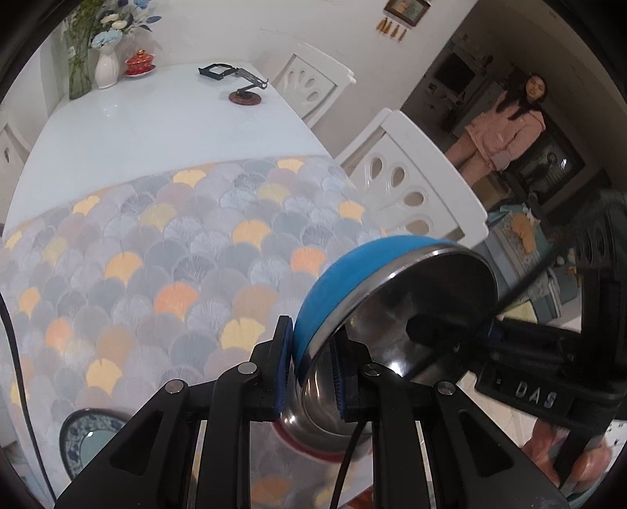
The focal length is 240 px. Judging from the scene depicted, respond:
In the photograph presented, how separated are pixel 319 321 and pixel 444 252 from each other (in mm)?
57

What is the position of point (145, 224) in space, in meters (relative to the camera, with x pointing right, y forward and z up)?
(-0.238, 0.286, 0.054)

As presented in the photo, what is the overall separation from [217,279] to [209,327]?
0.212ft

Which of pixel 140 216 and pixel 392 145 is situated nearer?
pixel 140 216

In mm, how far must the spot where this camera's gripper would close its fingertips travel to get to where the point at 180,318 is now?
203

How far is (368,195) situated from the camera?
1.784ft

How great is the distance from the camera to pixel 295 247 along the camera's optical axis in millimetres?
359

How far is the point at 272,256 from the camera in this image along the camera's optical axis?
33.9 cm

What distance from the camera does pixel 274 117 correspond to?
53.9cm

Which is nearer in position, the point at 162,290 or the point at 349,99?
the point at 162,290

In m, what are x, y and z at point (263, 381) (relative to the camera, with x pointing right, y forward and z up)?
(-0.016, 0.075, -0.041)

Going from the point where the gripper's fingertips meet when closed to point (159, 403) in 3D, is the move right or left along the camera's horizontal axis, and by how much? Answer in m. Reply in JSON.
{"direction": "left", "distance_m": 0.046}

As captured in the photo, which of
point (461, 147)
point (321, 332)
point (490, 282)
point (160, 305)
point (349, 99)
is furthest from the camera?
point (461, 147)

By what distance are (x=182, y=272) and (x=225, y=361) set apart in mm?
126

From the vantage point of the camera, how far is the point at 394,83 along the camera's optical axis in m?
1.13

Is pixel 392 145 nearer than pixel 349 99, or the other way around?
pixel 392 145

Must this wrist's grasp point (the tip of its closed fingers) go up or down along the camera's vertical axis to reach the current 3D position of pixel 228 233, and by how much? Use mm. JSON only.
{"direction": "up", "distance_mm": 76}

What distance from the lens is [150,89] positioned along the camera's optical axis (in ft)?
1.48

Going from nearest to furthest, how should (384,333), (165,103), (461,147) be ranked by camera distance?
(384,333), (165,103), (461,147)

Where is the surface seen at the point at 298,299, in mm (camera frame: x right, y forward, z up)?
(-17, 322, -51)

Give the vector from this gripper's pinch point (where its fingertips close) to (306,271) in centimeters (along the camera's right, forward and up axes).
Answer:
(-0.6, 21.5, 2.0)

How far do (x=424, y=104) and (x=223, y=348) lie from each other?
14.869ft

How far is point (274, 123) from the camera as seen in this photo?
523mm

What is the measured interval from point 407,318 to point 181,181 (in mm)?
375

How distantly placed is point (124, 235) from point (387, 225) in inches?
19.99

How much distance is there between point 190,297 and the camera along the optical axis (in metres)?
0.27

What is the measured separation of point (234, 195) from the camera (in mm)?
363
